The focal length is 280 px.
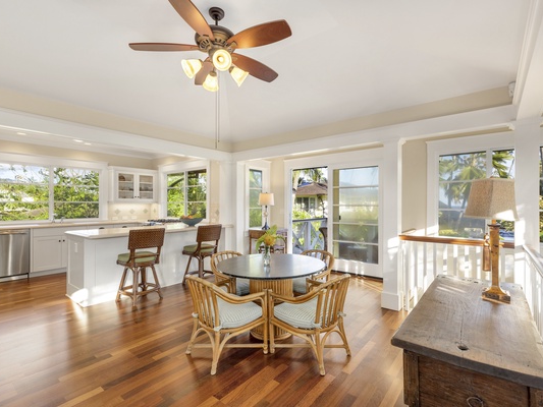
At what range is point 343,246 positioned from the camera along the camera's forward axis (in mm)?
5304

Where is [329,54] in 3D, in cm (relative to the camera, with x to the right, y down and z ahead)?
(62, -158, 298)

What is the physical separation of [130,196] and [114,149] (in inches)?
46.5

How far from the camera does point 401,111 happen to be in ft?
11.3

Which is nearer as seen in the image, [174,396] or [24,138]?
[174,396]

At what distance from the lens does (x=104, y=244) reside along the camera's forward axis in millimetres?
3888

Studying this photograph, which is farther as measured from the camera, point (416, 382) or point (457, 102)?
point (457, 102)

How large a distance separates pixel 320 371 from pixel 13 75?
4.02 metres

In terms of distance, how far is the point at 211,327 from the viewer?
2.27 metres

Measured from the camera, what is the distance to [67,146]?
5.89m

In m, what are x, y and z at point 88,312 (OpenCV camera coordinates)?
(-2.19, 1.31, 3.39)

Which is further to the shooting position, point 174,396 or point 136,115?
point 136,115

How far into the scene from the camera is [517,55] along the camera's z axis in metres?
2.46

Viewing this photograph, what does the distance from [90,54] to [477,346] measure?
151 inches

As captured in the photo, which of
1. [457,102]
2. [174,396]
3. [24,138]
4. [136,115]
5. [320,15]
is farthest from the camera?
[24,138]

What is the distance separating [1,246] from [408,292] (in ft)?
20.4

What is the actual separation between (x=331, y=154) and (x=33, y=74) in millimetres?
4341

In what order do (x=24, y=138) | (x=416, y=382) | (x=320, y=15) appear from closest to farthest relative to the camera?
(x=416, y=382), (x=320, y=15), (x=24, y=138)

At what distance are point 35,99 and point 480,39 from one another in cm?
451

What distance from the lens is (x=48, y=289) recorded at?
14.2ft

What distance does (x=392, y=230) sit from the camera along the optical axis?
3.55 metres

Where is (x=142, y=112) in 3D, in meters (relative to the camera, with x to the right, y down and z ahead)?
(-1.79, -1.26, 3.93)

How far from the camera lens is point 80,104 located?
3479 millimetres
